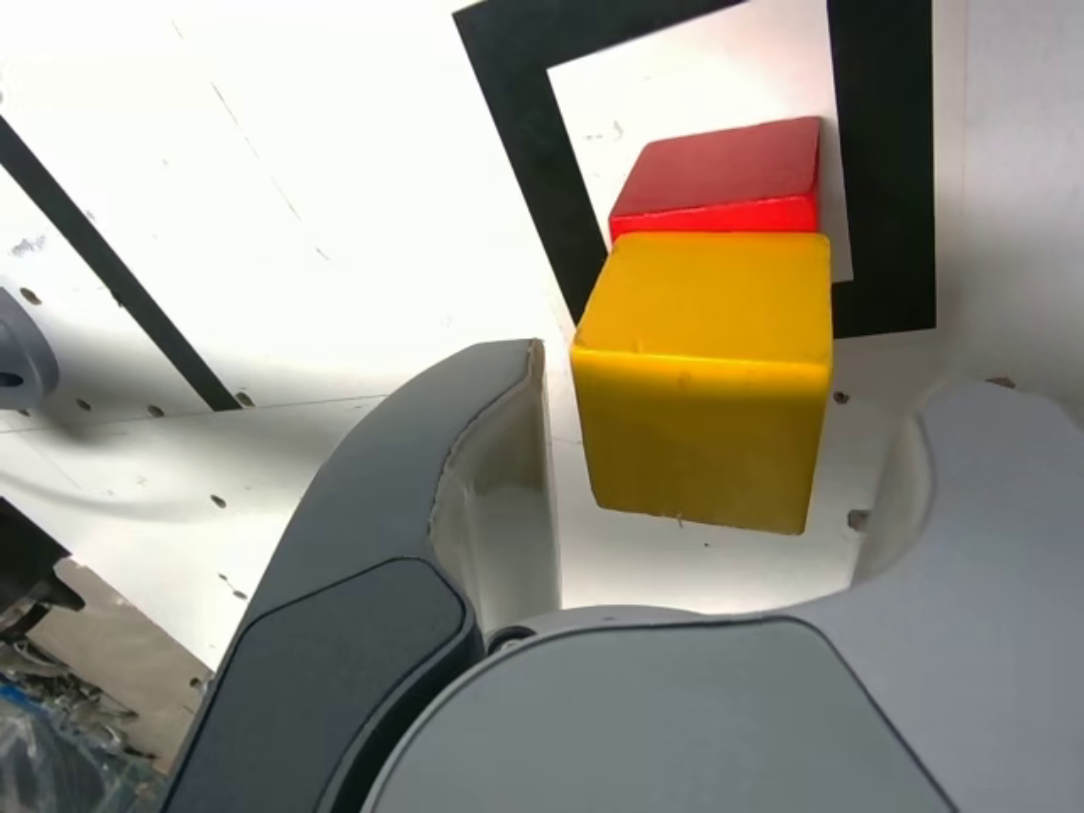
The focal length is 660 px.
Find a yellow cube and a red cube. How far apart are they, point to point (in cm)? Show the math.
Yellow cube: pixel (702, 348), depth ≈ 10.2 cm
Red cube: pixel (747, 178), depth ≈ 12.9 cm
Difference across the image ≈ 3.9 cm
Depth difference = 12.9 - 10.2 = 2.7 cm
Distance = √(difference across the image² + depth difference²) = √(3.9² + 2.7²) = 4.7 cm
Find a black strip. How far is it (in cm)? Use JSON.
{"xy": [209, 388], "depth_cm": 29.2}
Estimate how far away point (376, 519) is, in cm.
8.1
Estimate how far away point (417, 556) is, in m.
0.07
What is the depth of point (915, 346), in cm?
17.5
